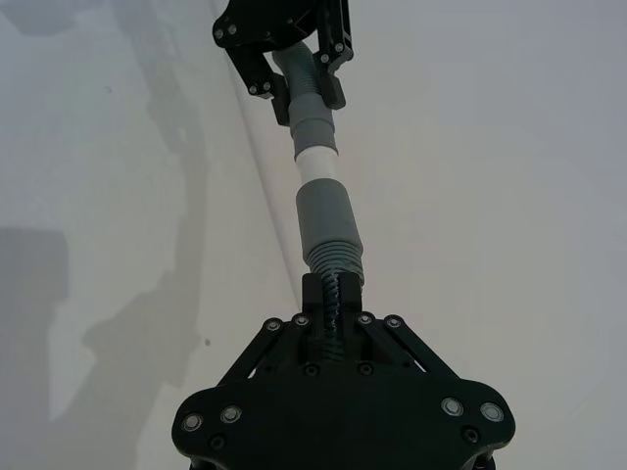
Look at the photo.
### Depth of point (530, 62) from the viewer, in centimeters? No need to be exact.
Approximately 48 centimeters.

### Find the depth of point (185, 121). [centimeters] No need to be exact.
Somewhere near 39 centimeters.

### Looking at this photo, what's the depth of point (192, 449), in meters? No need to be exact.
Around 0.09 meters.

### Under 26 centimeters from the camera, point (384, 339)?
yes

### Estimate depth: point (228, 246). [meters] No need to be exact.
Close to 0.37 meters.

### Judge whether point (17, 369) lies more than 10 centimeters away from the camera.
yes

